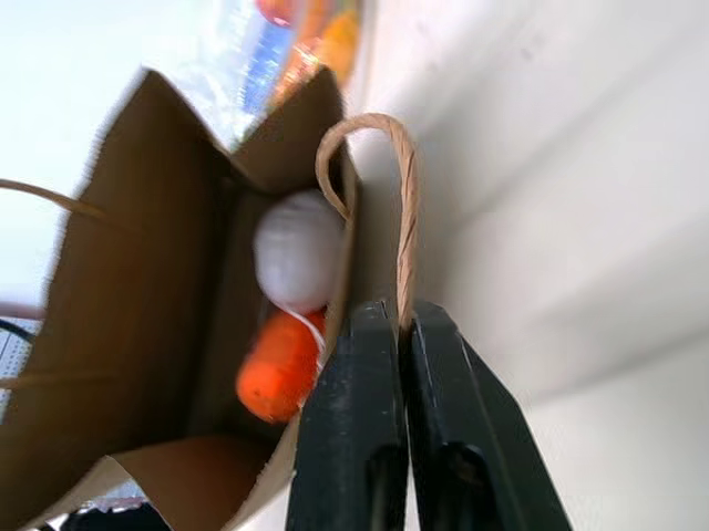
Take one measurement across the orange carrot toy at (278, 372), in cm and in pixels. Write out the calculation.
Actual size ≈ 5.8 cm
Endpoints: (256, 415), (304, 325)
Size in pixels = √((304 − 256)² + (415 − 325)²) = 102 px
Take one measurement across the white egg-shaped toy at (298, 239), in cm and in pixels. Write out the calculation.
Actual size ≈ 7.2 cm
Endpoints: (288, 309), (306, 192)
Size in pixels = √((306 − 288)² + (309 − 192)²) = 118 px
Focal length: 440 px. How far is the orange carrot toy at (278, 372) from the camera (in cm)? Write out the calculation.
Distance = focal length × actual size / size in pixels = 440 × 5.8 / 102 = 25.0 cm
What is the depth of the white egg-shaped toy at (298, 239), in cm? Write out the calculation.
Distance = focal length × actual size / size in pixels = 440 × 7.2 / 118 = 26.8 cm
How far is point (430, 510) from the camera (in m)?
0.062
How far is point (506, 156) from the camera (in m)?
0.196
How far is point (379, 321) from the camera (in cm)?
7.8
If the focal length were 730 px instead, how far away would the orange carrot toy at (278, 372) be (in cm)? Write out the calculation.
Distance = focal length × actual size / size in pixels = 730 × 5.8 / 102 = 41.5 cm
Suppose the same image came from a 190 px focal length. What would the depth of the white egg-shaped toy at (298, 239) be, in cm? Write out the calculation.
Distance = focal length × actual size / size in pixels = 190 × 7.2 / 118 = 11.6 cm
